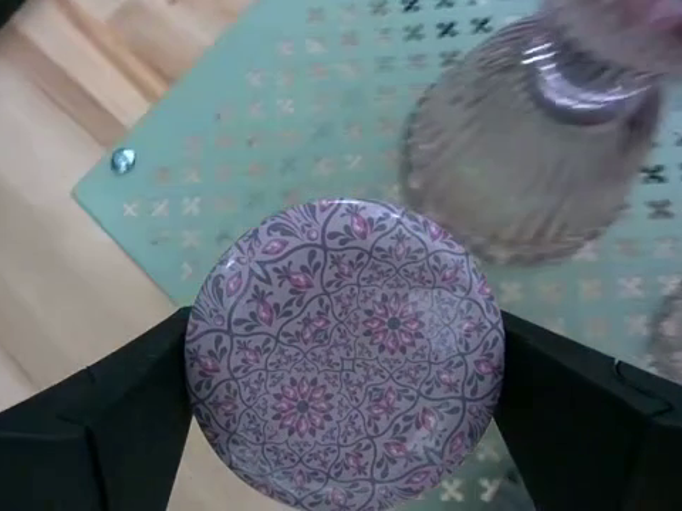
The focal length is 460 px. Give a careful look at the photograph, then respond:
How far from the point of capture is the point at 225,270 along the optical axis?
86 mm

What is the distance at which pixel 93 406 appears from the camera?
60 mm

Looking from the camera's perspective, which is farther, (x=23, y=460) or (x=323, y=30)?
(x=323, y=30)

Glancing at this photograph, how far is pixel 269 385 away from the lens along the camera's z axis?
0.284 ft

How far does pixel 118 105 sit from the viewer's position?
316mm

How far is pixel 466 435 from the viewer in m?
0.09

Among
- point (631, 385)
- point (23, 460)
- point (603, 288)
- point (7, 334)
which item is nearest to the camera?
point (23, 460)

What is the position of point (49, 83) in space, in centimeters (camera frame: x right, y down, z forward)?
(-21.5, -12.7, 32.3)

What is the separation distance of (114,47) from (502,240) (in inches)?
12.38

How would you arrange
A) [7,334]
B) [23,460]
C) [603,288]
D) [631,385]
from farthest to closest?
[7,334] → [603,288] → [631,385] → [23,460]

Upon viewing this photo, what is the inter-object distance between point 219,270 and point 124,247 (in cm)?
8.9

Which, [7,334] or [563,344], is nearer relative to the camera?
[563,344]

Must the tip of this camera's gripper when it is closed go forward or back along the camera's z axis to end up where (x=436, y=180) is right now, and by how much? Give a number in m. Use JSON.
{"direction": "forward", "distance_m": 0.047}

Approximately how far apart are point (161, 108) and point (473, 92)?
11.2cm

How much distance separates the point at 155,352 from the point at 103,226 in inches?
3.98

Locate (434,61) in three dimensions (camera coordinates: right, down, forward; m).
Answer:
(0.034, -0.072, 0.174)

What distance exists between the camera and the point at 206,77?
0.17 meters

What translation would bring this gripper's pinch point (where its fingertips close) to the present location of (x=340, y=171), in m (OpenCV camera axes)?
(-0.002, -0.049, 0.058)

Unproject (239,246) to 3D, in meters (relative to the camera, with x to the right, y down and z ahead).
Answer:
(-0.020, -0.002, 0.087)

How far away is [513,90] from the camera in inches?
5.12

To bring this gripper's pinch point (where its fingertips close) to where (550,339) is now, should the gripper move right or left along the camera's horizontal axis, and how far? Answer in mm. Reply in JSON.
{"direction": "right", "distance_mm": 37}

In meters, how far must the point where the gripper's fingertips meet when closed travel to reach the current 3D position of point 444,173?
0.07

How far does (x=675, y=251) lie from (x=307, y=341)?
0.409ft

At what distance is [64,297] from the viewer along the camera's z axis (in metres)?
0.29

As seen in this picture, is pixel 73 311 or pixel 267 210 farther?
pixel 73 311

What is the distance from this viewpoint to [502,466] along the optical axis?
0.14 meters

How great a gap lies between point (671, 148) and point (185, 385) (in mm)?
161
